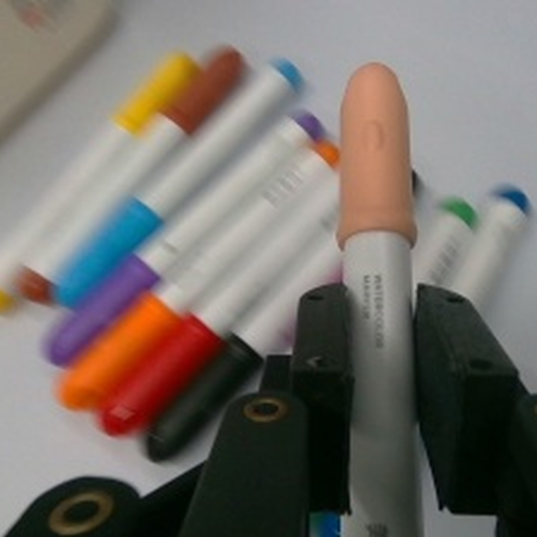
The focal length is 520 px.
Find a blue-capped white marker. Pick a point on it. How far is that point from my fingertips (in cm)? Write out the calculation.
Where the fingertips would meet: pixel (369, 318), depth ≈ 11.2 cm
Blue-capped white marker: pixel (274, 87), depth ≈ 22.2 cm
Ahead = object depth - fingertip depth = 22.2 - 11.2 = 11.0 cm
Right of the fingertips ≈ -3.2 cm
Down from the fingertips ≈ -9.2 cm
Straight-line distance = √(ahead² + right² + down²) = √(11.0² + (-3.2)² + (-9.2)²) = 14.7 cm
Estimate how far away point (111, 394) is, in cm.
17.4
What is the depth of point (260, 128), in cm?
22.5
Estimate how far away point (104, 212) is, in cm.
20.4
